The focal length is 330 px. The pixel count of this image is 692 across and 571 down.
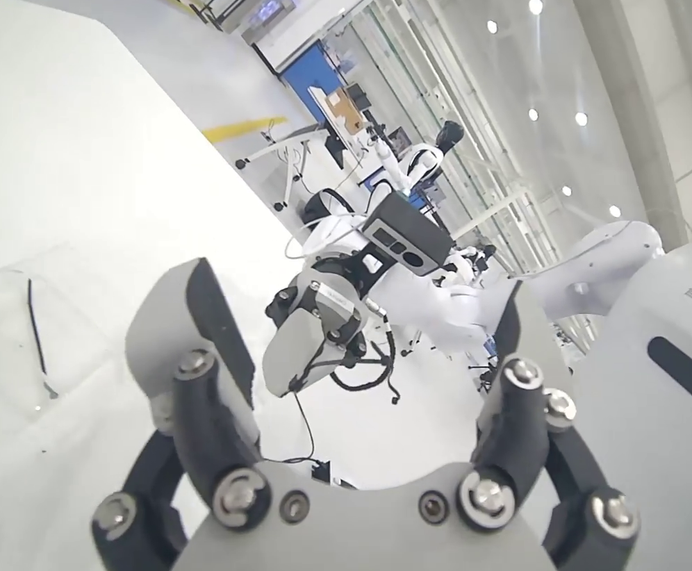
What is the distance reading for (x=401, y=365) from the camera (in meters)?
3.069

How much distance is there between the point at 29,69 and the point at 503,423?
1.981 ft

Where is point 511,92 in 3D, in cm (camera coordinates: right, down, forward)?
(255.4, -300.1, 483.6)

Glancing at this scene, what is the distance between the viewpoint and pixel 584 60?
364.1cm

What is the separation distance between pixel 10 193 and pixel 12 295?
0.356 ft

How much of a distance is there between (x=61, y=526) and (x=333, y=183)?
457.0cm

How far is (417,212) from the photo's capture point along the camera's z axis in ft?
0.823

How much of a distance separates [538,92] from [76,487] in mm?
5985

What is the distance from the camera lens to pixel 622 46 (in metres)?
3.075

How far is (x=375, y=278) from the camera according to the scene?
0.339m

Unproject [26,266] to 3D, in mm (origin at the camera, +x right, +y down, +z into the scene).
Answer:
(-266, -16, 276)

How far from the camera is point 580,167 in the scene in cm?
478.1

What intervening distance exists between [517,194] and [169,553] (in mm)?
6452

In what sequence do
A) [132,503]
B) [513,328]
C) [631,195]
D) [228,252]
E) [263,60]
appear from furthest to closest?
[263,60], [631,195], [228,252], [513,328], [132,503]

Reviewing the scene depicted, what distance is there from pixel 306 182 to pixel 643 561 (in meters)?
3.786

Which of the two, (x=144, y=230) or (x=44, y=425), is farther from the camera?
(x=144, y=230)

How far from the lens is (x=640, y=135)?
3.607 meters

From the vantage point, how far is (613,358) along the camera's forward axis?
0.330 m

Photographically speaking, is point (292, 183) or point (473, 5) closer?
point (292, 183)

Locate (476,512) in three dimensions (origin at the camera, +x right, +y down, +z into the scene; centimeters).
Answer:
(2.3, 4.0, 5.7)

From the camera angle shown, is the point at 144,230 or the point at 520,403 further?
the point at 144,230

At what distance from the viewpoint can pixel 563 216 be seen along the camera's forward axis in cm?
547.2

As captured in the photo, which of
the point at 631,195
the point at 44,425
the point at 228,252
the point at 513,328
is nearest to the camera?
the point at 513,328
